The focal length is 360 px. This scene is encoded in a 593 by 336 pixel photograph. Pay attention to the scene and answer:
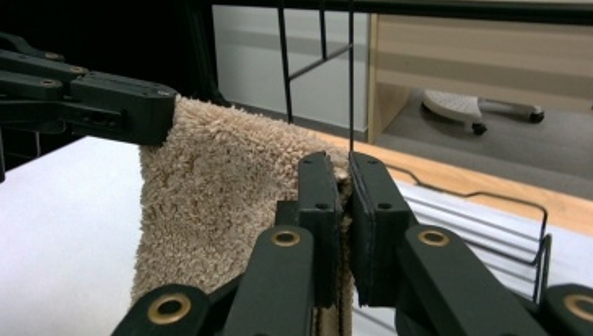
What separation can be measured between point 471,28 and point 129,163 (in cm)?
123.4

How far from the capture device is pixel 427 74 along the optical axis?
1.419 metres

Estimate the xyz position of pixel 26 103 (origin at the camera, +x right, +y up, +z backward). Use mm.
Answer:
(-102, 24, -135)

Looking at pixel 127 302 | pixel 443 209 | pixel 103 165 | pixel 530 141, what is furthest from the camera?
pixel 530 141

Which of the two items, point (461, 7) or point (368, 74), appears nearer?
point (461, 7)

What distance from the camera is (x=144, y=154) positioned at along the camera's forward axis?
0.541 feet

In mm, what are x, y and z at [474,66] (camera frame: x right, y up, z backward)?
(672, 384, -1301)

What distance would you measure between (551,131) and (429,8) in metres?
1.176

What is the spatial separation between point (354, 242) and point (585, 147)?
197.7cm

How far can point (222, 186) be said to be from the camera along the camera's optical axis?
141mm

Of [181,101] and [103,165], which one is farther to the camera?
[103,165]

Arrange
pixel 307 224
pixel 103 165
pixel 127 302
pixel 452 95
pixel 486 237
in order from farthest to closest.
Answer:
pixel 452 95, pixel 103 165, pixel 486 237, pixel 127 302, pixel 307 224

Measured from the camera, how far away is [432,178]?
19.32 inches

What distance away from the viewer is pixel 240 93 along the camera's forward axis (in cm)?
197.7

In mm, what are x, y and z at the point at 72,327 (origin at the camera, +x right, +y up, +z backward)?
(-198, -141, -321)

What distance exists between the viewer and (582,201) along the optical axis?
43.1cm

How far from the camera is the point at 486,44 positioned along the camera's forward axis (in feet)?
4.082

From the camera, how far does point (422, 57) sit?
1.396m

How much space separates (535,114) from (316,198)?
208.8 centimetres

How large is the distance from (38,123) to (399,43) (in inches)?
57.46

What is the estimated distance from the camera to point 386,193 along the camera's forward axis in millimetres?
83

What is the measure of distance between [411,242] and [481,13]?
3.443 ft

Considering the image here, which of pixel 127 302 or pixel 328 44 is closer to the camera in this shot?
pixel 127 302
